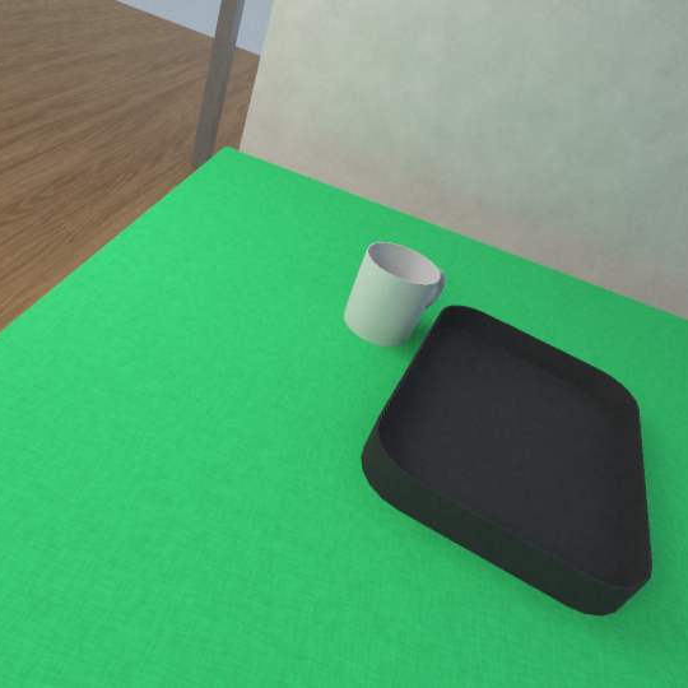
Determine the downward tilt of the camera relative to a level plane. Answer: Around 33°.
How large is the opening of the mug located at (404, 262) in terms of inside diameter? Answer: Around 0.078 metres.
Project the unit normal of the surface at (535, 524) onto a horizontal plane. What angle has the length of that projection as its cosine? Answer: Around 90°.
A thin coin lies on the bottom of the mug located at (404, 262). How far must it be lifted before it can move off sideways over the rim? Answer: Around 0.079 metres.
